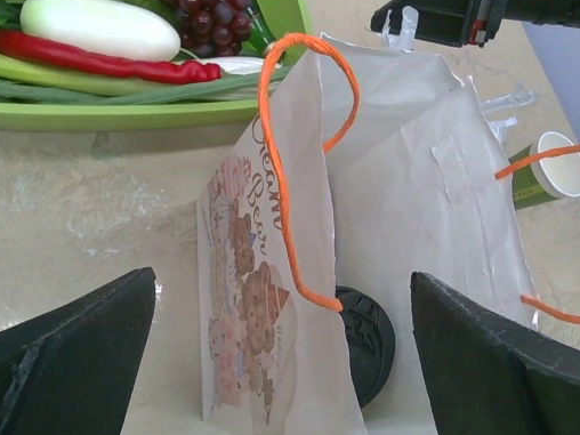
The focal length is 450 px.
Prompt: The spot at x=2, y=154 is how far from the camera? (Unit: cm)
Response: 40.1 centimeters

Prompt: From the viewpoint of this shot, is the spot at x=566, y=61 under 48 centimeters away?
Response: No

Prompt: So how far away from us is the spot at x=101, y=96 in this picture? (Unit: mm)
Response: 409 millimeters

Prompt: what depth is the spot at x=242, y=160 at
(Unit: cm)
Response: 32.5 centimeters

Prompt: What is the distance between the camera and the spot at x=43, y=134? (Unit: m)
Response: 0.419 meters

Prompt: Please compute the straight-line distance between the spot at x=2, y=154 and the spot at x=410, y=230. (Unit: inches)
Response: 14.1 inches

